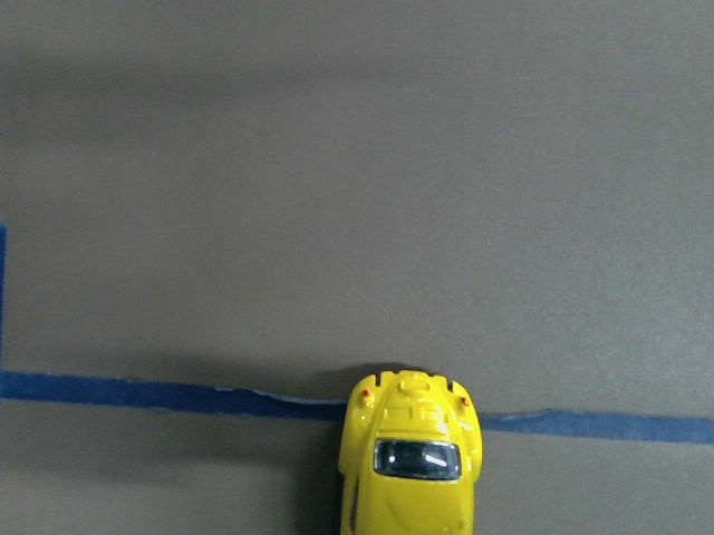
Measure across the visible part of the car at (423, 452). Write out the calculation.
Real size ~ 4.5 cm
Edges: (339, 452), (481, 452)
Size in the image = 481 - 339 = 142 px
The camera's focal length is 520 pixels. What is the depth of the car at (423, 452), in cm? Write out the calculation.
Depth = focal length * real size / size in the image = 520 * 4.5 / 142 = 16.5 cm
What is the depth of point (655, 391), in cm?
18.8
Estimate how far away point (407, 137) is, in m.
0.185
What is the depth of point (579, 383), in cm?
18.8
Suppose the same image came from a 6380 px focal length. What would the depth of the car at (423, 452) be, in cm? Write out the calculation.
Depth = focal length * real size / size in the image = 6380 * 4.5 / 142 = 202.2 cm
